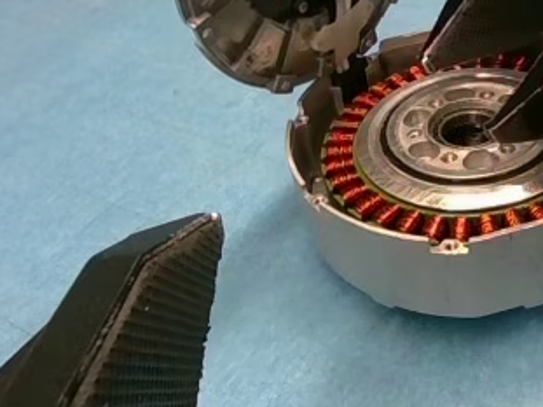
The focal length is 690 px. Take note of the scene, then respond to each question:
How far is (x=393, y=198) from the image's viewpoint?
16.1 centimetres

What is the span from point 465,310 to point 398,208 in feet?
0.09

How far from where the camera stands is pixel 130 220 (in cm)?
22.2

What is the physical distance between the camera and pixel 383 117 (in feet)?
0.60

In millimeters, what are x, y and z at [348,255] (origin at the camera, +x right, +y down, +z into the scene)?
(18, 12, 158)

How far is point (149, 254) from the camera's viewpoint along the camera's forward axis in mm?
88

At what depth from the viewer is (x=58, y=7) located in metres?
0.35

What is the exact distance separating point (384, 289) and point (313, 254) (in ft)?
0.13

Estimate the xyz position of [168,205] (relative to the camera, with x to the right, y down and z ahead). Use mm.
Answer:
(-31, 0, 223)

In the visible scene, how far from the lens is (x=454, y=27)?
168mm

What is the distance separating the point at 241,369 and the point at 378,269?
4.2 centimetres

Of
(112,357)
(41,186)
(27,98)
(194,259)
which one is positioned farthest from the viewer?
(27,98)

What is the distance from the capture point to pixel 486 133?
0.17 meters

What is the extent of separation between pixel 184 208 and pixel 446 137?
3.39 inches

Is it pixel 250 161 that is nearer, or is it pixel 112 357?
pixel 112 357

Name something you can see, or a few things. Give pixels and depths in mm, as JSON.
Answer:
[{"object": "motor housing", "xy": [475, 179], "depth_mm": 155}]

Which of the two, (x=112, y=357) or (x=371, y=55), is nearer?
(x=112, y=357)

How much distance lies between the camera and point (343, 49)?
19.2 cm
